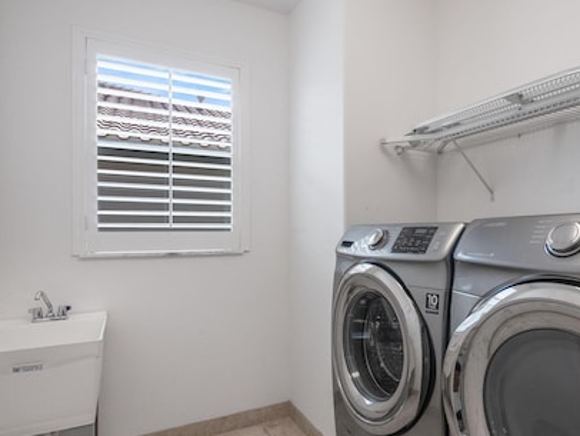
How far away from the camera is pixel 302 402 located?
7.34ft

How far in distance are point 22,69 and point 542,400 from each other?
97.4 inches

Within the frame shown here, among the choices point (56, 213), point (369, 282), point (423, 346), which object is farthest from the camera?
point (56, 213)

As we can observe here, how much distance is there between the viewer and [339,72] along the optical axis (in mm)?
1852

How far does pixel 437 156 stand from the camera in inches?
77.8

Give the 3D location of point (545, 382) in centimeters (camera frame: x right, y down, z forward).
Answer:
(57, 36, 75)

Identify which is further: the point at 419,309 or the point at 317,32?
the point at 317,32

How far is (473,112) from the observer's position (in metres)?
1.31

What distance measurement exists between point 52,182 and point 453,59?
211 cm

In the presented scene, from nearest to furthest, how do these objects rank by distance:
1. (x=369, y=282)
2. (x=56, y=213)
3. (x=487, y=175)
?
1. (x=369, y=282)
2. (x=487, y=175)
3. (x=56, y=213)

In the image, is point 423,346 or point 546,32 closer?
point 423,346

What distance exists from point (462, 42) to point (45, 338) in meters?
2.36

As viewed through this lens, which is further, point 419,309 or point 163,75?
point 163,75

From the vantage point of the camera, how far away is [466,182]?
1787mm

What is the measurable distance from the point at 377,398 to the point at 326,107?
1392mm

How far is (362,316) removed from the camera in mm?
1450

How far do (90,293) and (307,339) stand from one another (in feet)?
3.77

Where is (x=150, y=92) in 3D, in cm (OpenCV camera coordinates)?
(-72, -68, 222)

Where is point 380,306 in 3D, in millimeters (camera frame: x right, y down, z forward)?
(345, 328, 1353)

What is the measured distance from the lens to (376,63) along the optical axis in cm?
187

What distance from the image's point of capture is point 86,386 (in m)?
1.58

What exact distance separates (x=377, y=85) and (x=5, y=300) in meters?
2.04

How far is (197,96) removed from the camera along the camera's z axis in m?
2.29
